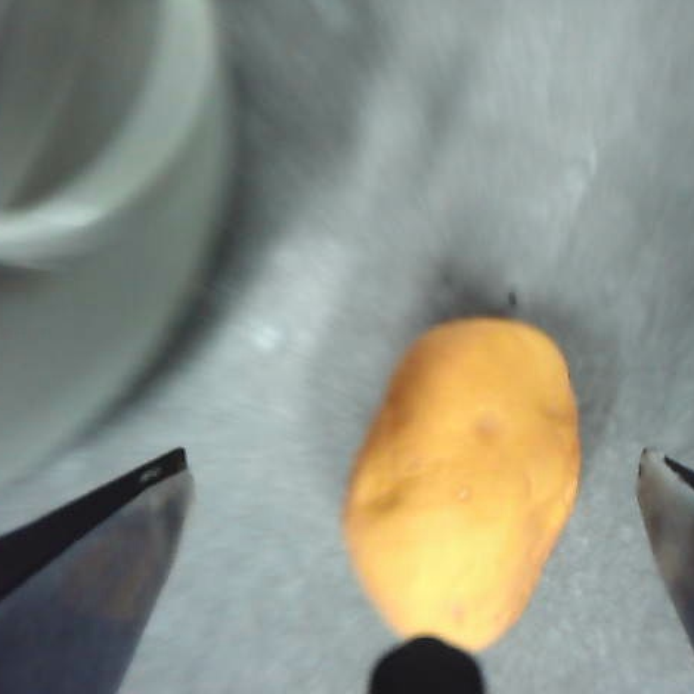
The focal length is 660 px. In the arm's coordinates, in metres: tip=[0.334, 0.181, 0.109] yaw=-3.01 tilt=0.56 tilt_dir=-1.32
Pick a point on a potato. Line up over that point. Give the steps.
Potato: at (465, 471)
Where the gripper would land: (427, 465)
Offset right in the picture ≈ 0.010 m
Offset up in the picture ≈ -0.002 m
Picture right, in the arm's axes = (cos(yaw), sin(yaw)) = (cos(-3.01), sin(-3.01)) = (-0.991, -0.131)
Picture up, in the arm's axes = (-sin(yaw), cos(yaw)) = (0.131, -0.991)
Move = offset right × picture right + offset up × picture up = 0.010 × (-0.991, -0.131) + (-0.002) × (0.131, -0.991) = (-0.010, 0.001) m
Target = tip + move = (0.334, 0.181) + (-0.010, 0.001) = (0.324, 0.182) m
Length of the move = √((-0.010)² + 0.001²) = 0.010 m
Lined up to begin with (within 0.02 m)? 0.010 < 0.02, so yes
